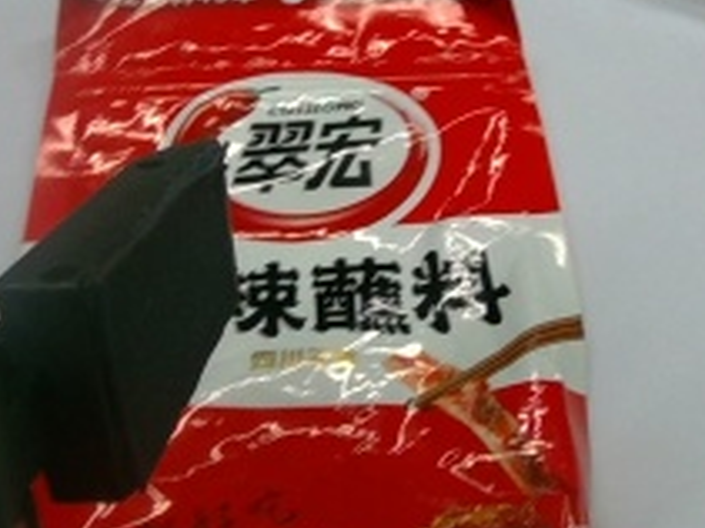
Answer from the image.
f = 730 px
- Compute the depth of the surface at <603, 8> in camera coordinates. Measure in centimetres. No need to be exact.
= 28
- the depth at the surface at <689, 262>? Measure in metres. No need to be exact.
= 0.22
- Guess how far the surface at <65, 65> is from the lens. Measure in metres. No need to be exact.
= 0.24
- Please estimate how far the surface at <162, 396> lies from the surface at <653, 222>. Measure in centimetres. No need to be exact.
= 18
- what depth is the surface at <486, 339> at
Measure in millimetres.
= 192
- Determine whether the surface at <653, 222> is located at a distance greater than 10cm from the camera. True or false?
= true
